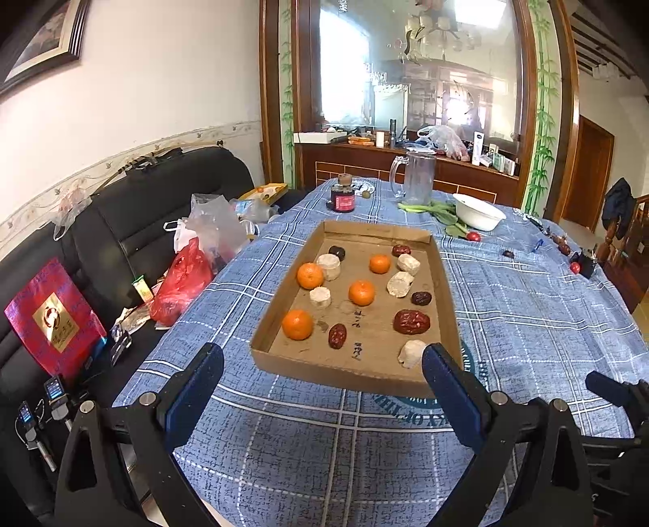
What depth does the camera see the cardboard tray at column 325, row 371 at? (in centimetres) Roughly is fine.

21 centimetres

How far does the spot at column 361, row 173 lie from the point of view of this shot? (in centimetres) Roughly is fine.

120 centimetres

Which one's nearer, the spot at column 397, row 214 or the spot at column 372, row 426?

the spot at column 372, row 426

